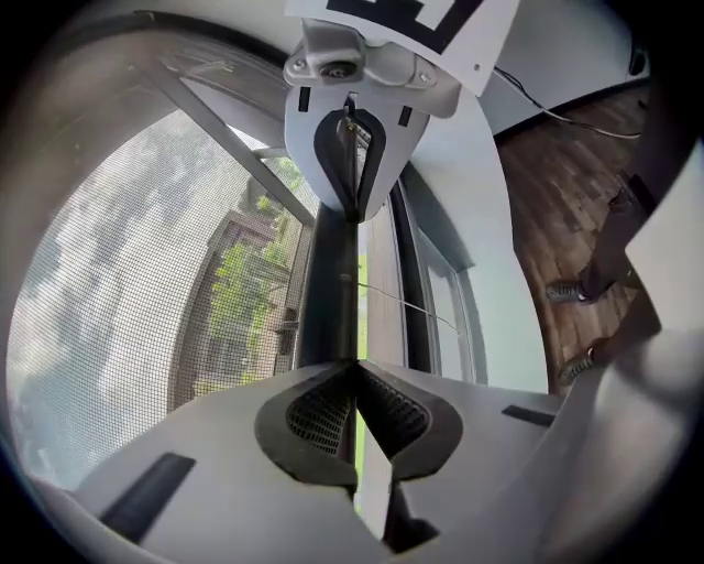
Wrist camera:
Looking at the point at (x=388, y=151) and the point at (x=298, y=227), the camera sits closer to the point at (x=388, y=151).
In this photo, of the point at (x=284, y=191) and the point at (x=395, y=402), the one closer to the camera is the point at (x=395, y=402).
The picture puts the point at (x=282, y=144) at a depth of 336 millimetres.
The point at (x=476, y=187) appears at a camera distance of 423 millimetres.
In the real scene, the point at (x=284, y=191) and the point at (x=298, y=227) are separated by 124 millimetres, point to point.
Looking through the camera, the point at (x=314, y=270) is about 131 millimetres away.
